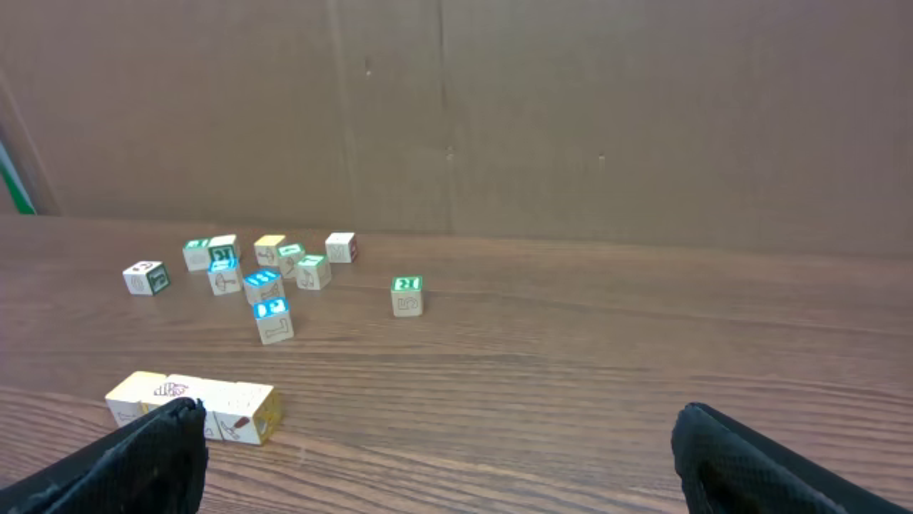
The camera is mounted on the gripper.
1. From the fingertips, how far forward (along the gripper axis) is the green-lettered cube at x=407, y=284? Measure in cm.
Looks like 33.8 centimeters.
2. How far left/right must the TCP travel to sit in line with the green-lettered cube at x=407, y=284? Measure in cm.
Around 4.8 centimeters left.
